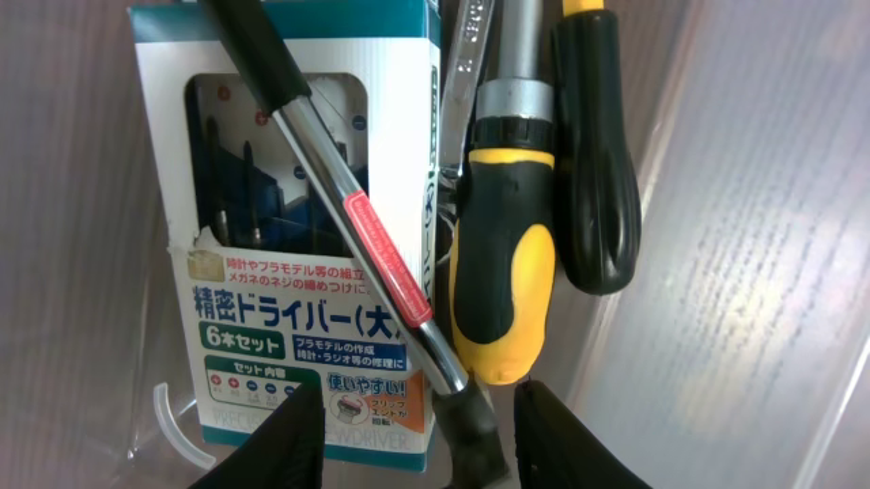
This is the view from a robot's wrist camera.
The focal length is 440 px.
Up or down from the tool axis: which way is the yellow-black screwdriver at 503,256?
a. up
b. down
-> a
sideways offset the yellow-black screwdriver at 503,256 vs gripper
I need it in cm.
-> Right by 1.7 centimeters.
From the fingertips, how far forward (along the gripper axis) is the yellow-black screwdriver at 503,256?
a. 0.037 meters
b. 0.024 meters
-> b
